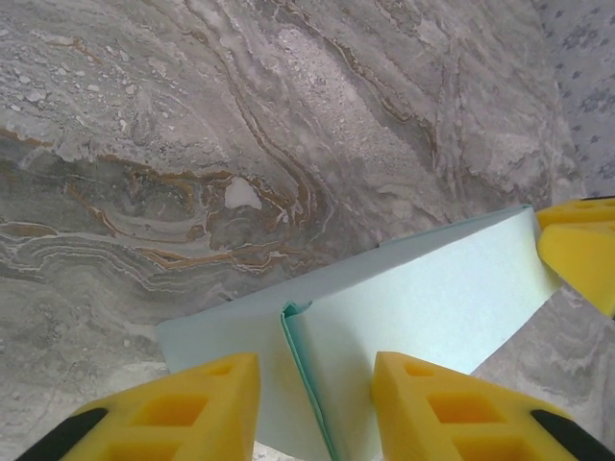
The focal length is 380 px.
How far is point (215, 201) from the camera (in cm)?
19.2
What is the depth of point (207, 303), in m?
0.18
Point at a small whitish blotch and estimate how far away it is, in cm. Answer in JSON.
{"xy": [240, 194], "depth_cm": 20.2}
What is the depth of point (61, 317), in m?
0.14
